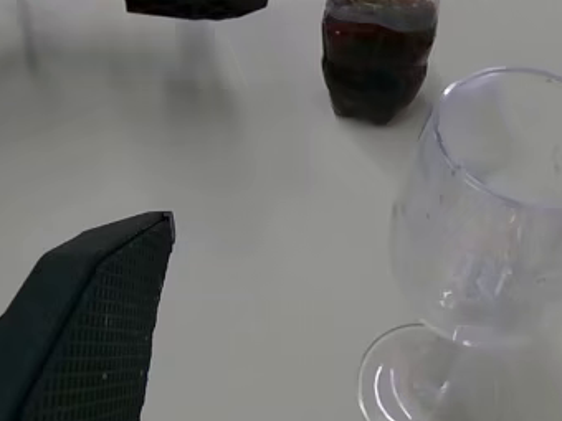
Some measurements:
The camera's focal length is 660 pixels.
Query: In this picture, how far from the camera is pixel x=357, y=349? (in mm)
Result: About 328mm.
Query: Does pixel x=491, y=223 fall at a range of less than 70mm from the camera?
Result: No.
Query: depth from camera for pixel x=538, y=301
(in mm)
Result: About 194mm.
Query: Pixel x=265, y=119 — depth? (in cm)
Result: About 42.4cm.
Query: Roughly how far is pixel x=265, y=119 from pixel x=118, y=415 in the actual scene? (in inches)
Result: About 13.9in.
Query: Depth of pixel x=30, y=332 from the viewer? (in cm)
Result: About 6.7cm.
